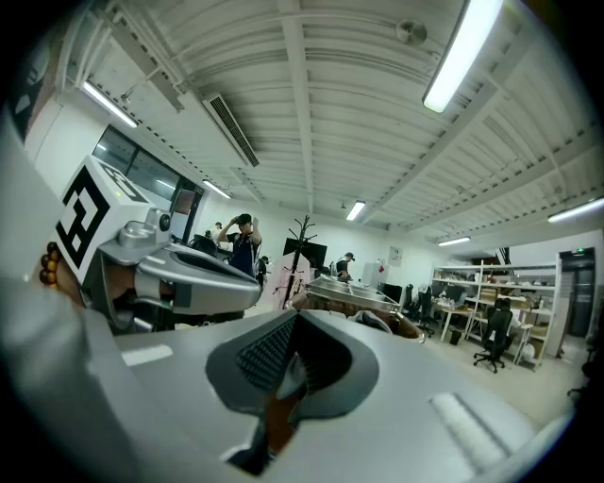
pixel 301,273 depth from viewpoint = 179 cm
